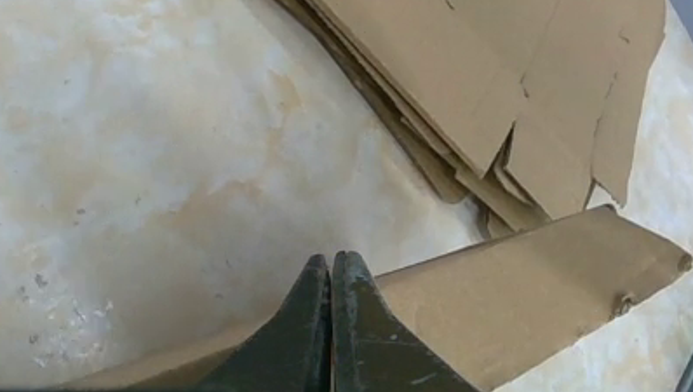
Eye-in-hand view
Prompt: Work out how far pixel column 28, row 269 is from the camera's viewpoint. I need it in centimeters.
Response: Roughly 24.7 cm

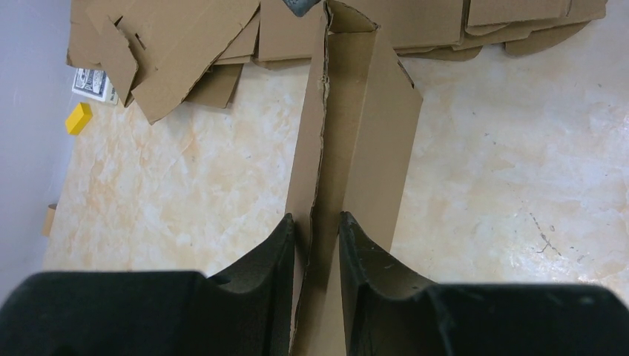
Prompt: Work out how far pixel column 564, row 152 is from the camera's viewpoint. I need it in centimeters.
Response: Roughly 21.6 cm

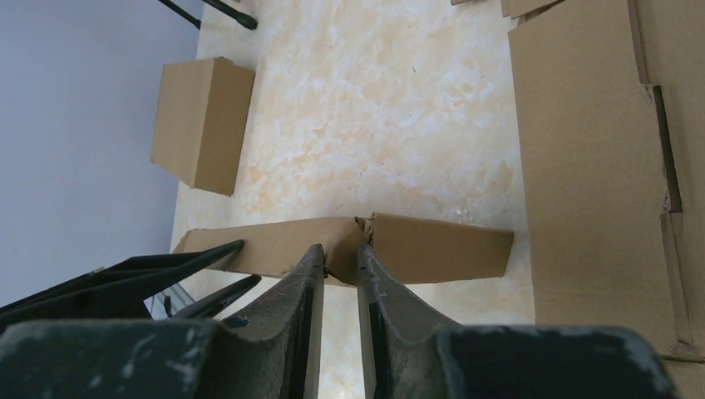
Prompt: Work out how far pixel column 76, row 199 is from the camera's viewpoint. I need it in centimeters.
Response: Roughly 66.1 cm

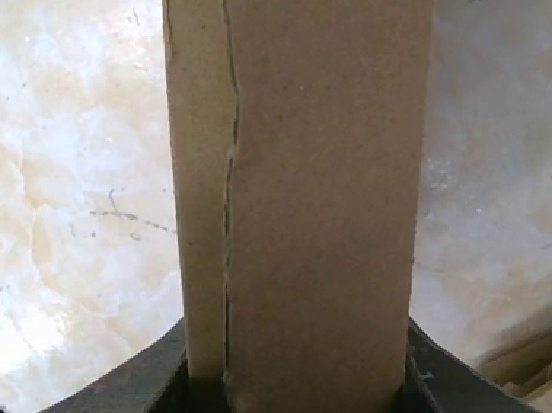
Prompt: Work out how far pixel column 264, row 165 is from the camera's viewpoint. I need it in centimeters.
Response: Roughly 7.7 cm

